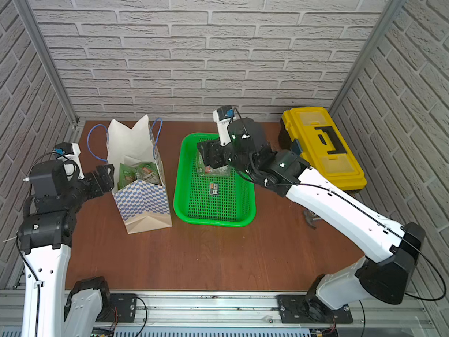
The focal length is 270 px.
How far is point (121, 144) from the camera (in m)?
0.914
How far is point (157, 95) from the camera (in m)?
1.158
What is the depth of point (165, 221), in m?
0.876
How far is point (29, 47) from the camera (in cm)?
91.9
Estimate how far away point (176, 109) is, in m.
1.216
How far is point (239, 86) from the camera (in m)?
1.123
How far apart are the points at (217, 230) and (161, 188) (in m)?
0.319
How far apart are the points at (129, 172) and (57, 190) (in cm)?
44.4
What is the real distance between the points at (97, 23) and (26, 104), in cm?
36.7
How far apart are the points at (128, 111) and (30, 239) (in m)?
0.833
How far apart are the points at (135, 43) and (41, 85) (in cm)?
39.1
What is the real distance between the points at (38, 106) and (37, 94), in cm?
4.3
